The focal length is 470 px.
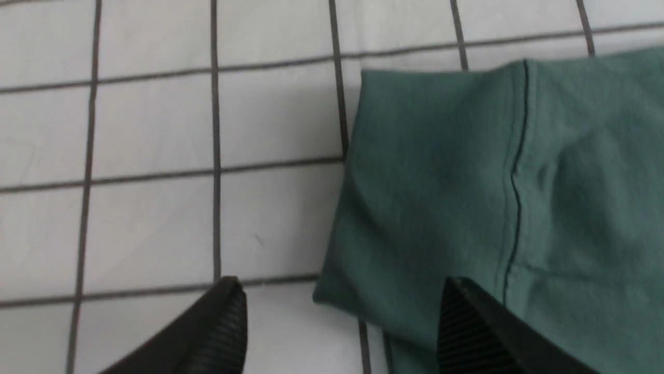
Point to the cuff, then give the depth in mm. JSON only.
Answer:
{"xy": [425, 182], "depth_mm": 168}

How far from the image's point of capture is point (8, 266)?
0.169m

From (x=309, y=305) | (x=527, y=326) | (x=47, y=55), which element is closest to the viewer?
(x=527, y=326)

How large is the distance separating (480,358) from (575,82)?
126mm

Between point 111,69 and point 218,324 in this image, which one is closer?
point 218,324

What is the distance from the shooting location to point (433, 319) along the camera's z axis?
0.154 meters

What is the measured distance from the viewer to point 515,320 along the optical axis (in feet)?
0.299

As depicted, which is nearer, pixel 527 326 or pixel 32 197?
pixel 527 326

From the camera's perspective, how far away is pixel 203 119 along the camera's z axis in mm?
183

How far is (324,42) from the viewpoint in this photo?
0.191m

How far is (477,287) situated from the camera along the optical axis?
0.107 m

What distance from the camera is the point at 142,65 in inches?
7.55

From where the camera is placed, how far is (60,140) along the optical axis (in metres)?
0.183

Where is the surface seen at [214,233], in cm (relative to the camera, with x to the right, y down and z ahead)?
(-4.3, 1.5, 16.9)

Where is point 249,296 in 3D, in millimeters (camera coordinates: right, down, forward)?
(-29, 36, 161)

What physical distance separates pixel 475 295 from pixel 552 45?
12.8 centimetres

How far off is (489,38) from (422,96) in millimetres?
38

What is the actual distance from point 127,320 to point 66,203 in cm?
5.1
